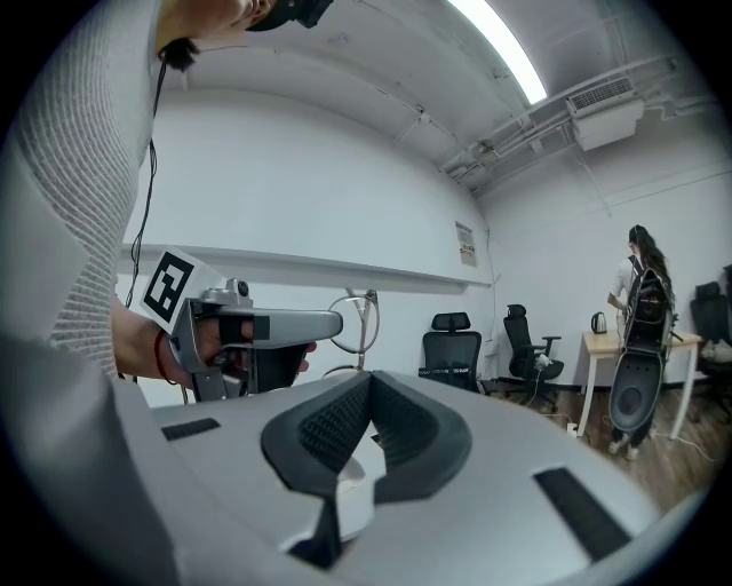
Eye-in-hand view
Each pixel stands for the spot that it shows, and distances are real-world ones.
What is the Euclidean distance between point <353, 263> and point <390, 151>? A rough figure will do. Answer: 1.4 m
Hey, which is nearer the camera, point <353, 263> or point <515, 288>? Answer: point <353, 263>
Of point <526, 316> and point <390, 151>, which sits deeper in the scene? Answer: point <526, 316>
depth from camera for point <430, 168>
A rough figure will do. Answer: 2.0 m
